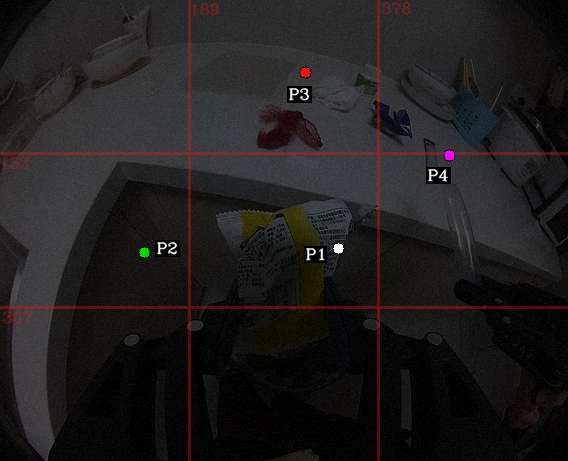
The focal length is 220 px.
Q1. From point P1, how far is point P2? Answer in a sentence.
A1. Point P1 and point P2 are 373mm apart.

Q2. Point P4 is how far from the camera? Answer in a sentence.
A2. Point P4 sits 325mm from the camera.

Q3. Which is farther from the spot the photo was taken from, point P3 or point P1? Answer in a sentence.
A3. Between point P1 and point P3, the one that lies farther from the camera is point P3.

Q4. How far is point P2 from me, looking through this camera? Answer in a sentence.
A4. In camera coordinates, point P2 has a depth of 349mm.

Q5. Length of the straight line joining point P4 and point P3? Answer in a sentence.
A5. The direct distance between point P4 and point P3 works out to 346mm.

